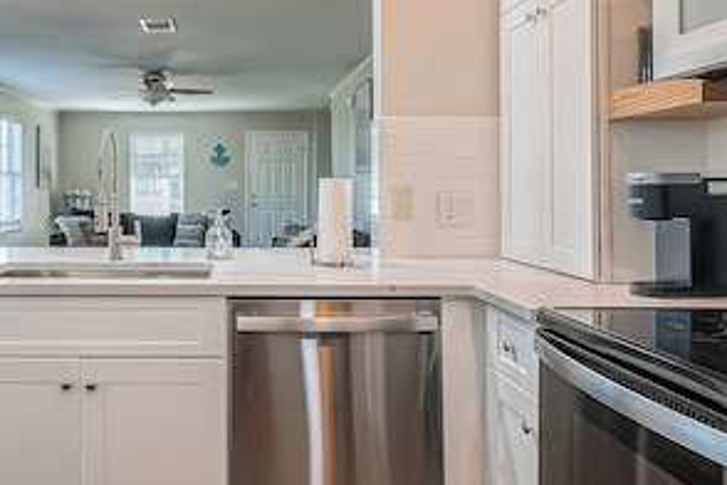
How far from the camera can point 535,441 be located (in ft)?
5.81

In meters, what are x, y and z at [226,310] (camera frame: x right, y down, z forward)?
(-0.39, 0.19, 1.93)

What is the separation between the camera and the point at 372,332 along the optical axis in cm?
199

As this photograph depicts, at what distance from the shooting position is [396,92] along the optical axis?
8.56 feet

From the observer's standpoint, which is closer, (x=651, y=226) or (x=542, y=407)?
(x=542, y=407)

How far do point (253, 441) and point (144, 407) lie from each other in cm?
31

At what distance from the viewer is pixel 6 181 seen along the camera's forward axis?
7909mm

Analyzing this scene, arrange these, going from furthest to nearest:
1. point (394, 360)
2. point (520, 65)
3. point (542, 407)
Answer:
point (520, 65), point (394, 360), point (542, 407)

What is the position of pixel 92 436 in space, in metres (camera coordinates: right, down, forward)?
(-0.75, 0.54, 1.87)

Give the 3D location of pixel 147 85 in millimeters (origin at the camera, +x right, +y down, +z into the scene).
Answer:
(-2083, -1508, 6412)

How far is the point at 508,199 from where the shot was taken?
2.60m

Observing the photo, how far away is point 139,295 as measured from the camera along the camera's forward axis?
188 cm

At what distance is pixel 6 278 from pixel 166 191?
8.74 meters

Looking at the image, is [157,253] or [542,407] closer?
[542,407]

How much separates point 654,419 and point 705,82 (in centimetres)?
86

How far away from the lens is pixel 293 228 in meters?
7.74

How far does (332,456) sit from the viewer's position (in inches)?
78.6

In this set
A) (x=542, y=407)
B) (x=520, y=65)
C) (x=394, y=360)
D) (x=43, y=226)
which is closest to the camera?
(x=542, y=407)

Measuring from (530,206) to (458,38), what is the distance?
2.24 ft

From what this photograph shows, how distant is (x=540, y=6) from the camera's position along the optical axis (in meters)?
2.30

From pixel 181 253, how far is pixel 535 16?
4.92 ft

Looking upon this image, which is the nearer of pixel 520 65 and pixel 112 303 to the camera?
pixel 112 303

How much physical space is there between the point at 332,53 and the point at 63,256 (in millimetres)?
4262
